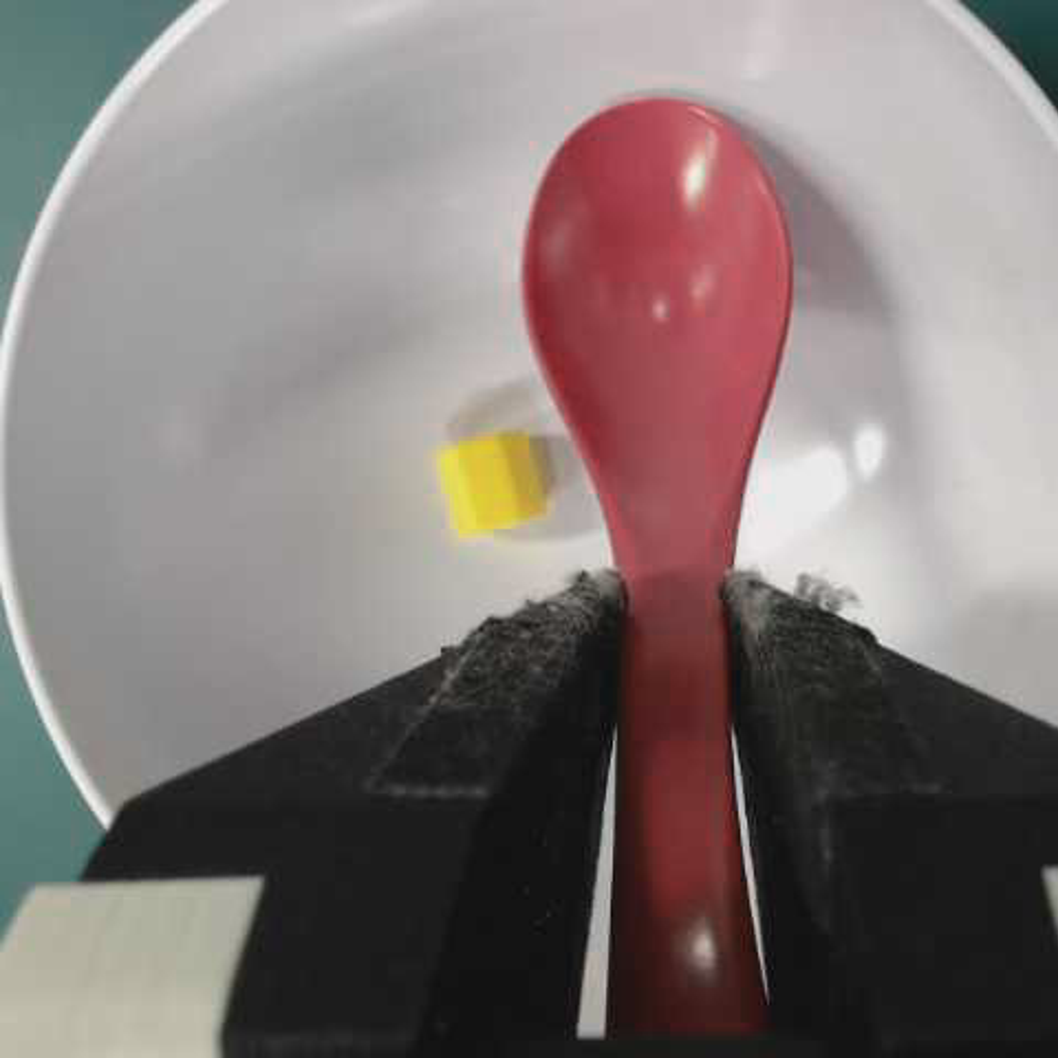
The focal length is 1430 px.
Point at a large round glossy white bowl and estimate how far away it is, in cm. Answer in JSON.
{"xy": [267, 307], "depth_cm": 22.7}
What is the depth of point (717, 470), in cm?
17.2
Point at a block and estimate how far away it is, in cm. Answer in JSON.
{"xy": [492, 472], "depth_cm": 23.6}
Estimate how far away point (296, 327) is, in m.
0.232
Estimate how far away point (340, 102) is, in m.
0.211
